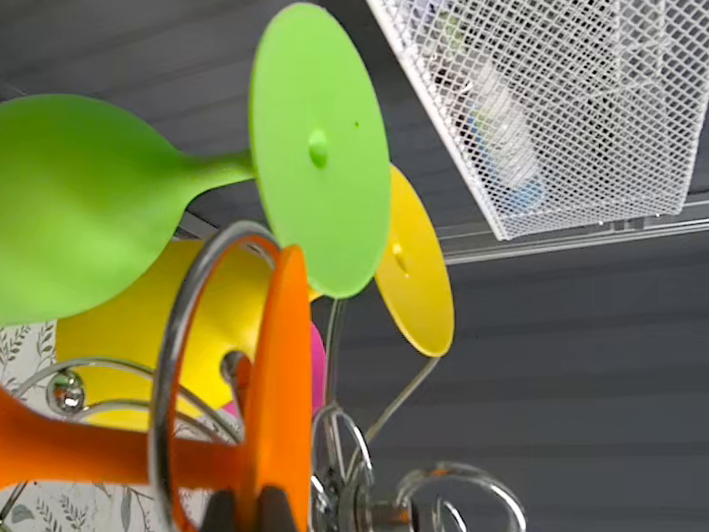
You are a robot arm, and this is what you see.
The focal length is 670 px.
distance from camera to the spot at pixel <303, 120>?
~18.0cm
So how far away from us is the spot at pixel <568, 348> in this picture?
~85.1cm
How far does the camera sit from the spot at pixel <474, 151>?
~34.6cm
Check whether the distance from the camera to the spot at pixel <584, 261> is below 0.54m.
No
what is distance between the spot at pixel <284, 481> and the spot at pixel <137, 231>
~12.5cm
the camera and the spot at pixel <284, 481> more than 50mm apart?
Yes
